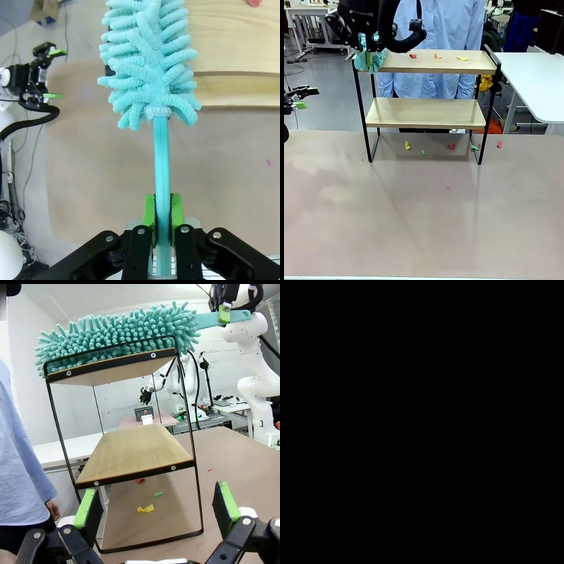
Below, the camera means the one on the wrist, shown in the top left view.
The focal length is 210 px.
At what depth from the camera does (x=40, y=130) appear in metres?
1.742

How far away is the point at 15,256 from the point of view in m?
0.296

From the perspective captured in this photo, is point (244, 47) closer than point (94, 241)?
No

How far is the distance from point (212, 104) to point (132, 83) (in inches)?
11.13

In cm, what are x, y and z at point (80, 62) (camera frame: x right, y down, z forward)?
(-19.3, -24.7, 62.6)

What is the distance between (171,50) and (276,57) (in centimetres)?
14.2

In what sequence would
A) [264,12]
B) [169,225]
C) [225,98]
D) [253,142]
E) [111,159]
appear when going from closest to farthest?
[169,225]
[264,12]
[225,98]
[253,142]
[111,159]

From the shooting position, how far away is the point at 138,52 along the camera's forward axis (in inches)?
4.68

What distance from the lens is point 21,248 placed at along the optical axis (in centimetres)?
174.0

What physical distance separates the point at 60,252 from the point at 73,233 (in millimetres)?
1388

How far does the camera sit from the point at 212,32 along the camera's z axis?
0.194 metres

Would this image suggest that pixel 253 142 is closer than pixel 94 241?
No

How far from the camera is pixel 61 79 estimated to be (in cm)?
64.4

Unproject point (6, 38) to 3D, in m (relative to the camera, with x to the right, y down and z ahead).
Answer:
(-1.603, -1.203, 1.943)

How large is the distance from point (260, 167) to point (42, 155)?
1.716 metres

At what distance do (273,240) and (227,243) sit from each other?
0.547 m

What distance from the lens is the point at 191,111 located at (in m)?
0.118

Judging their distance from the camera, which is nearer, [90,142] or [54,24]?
[90,142]

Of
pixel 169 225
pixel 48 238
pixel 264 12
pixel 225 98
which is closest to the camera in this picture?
pixel 169 225

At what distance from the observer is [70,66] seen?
2.089 feet

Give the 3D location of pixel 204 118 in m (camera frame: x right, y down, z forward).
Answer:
(0.165, -0.057, 0.523)

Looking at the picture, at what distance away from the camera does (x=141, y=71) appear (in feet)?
0.375

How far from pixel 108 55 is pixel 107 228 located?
57.3 centimetres
